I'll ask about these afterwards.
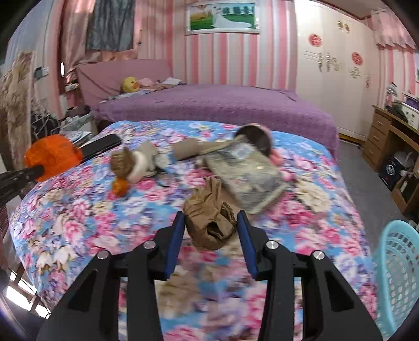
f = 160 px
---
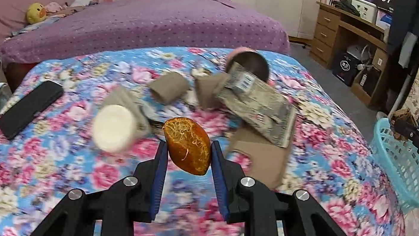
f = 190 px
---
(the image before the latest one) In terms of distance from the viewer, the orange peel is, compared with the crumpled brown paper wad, farther.
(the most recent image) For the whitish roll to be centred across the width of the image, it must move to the right.
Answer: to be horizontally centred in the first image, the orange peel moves right.
